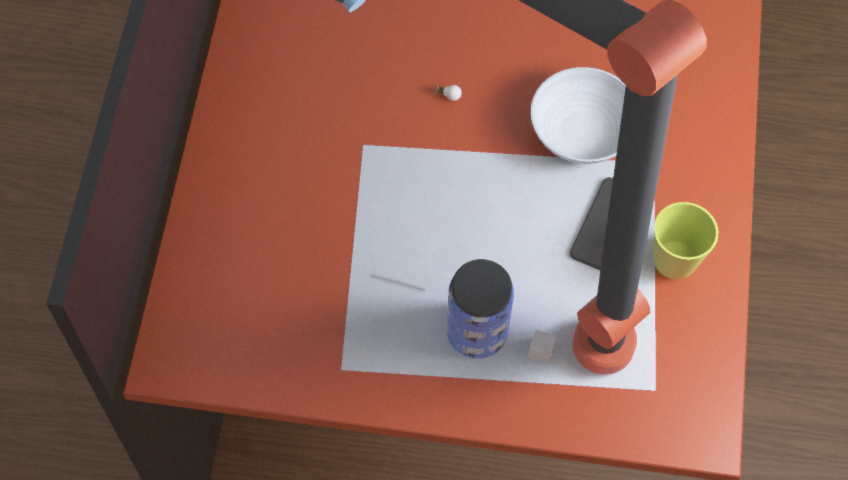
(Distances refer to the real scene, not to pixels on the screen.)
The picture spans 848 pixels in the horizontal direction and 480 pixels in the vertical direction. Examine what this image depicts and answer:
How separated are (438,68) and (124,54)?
545 millimetres

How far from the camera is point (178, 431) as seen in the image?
2.48 m

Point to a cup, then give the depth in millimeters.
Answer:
[683, 239], 2101 millimeters

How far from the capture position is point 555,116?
86.52 inches

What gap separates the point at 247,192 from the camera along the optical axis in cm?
214.4

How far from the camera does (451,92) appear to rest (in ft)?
7.21

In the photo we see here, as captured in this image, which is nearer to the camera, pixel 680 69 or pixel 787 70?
pixel 680 69

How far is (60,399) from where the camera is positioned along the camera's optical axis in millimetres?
2912

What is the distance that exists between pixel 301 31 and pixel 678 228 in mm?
661

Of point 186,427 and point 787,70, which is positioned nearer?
point 186,427

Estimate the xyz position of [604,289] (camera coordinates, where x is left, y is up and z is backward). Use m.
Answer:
(-0.228, -0.062, -1.843)

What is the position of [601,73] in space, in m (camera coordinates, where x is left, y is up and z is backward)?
(-0.265, 0.249, -2.181)

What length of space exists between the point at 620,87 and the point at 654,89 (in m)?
0.77

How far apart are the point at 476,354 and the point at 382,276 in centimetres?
18.2

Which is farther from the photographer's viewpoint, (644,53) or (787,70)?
(787,70)

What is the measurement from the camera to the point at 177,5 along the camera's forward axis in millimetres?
2090

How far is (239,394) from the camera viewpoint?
200.3 centimetres

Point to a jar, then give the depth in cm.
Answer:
(479, 308), 189.6 cm

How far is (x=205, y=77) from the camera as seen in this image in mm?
2232
